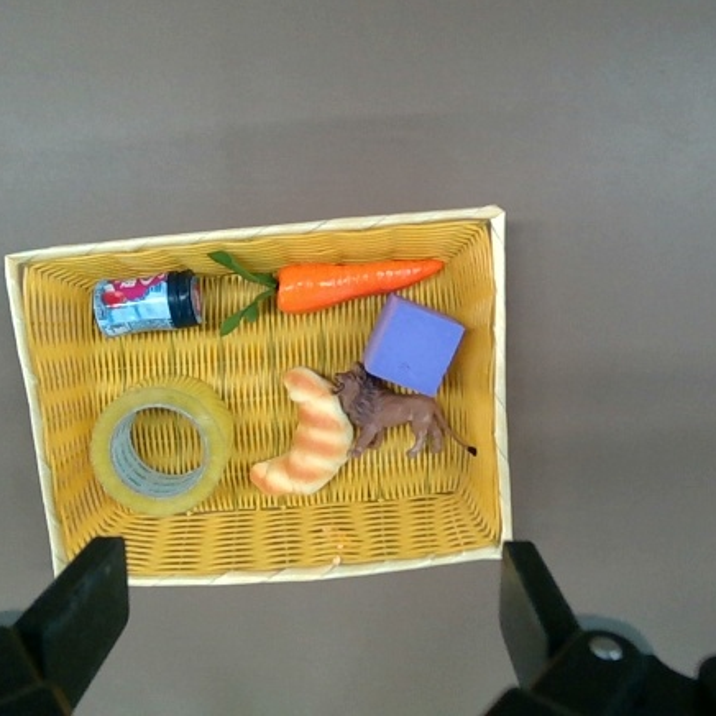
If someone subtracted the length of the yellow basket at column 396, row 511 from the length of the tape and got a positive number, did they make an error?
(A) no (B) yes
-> B
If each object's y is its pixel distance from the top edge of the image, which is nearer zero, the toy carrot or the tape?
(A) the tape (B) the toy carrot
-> B
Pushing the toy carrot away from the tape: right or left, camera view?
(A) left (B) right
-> B
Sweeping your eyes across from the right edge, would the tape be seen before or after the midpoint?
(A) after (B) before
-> A
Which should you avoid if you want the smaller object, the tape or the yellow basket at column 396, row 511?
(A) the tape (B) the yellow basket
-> B
